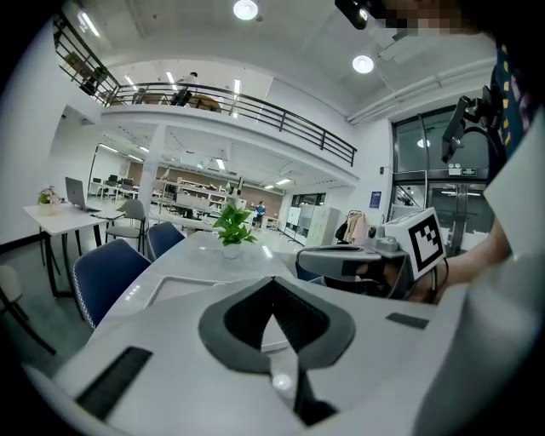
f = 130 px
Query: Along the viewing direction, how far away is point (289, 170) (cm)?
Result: approximately 430.9 centimeters
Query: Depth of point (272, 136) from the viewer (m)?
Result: approximately 2.594 meters
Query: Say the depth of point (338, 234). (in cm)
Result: approximately 329.2 centimeters
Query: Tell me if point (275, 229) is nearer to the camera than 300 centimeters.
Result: no
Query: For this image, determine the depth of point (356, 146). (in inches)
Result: approximately 143.8 inches
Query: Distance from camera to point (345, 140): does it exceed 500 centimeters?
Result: no
